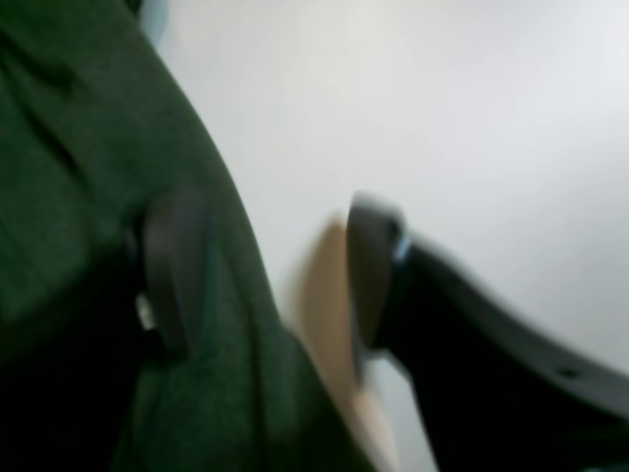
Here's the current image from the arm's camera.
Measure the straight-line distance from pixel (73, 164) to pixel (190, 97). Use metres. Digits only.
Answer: 0.057
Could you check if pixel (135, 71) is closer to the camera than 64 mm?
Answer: No
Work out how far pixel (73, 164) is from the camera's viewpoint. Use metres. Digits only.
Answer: 0.129
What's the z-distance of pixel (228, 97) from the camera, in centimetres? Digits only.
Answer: 15.3
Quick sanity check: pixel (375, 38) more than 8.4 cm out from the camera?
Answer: Yes
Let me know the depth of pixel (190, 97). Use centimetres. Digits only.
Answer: 15.4
